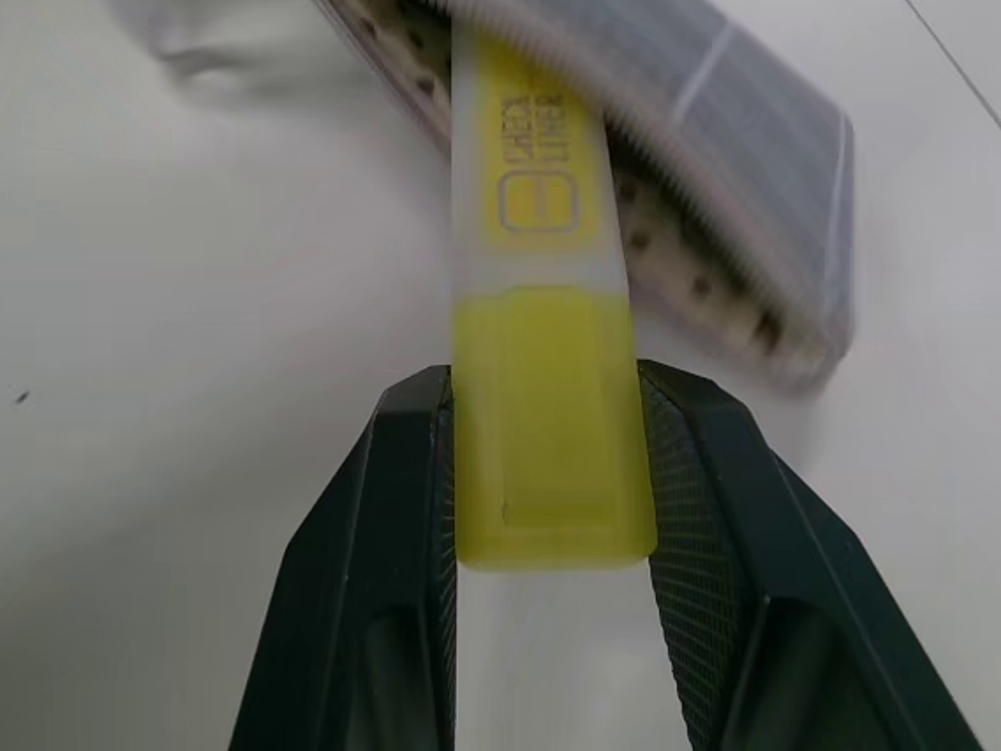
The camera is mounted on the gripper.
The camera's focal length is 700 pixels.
From the image, the width of the yellow highlighter seen at (548, 432) is estimated at 24 millimetres.
